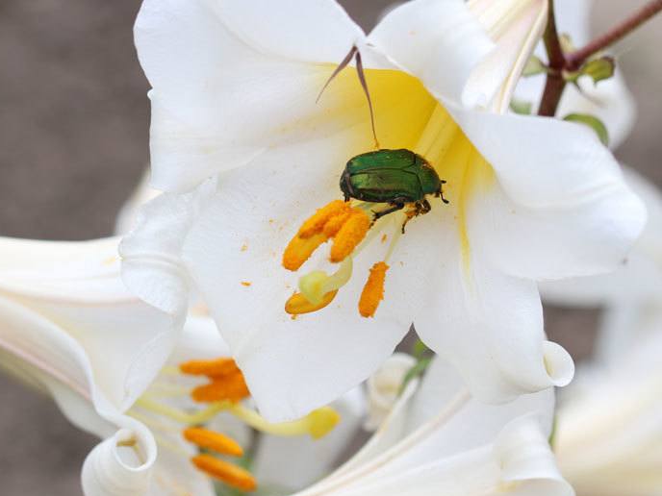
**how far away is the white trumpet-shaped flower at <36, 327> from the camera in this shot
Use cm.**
40 centimetres

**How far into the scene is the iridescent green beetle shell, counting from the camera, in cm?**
36 centimetres

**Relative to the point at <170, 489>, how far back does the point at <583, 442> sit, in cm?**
8 centimetres

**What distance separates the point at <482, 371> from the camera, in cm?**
34 centimetres

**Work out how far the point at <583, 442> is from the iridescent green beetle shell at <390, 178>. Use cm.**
14 centimetres

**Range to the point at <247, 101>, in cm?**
36 centimetres

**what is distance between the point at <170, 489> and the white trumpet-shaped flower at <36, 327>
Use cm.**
4 centimetres

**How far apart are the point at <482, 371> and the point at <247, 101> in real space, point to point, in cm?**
6 centimetres

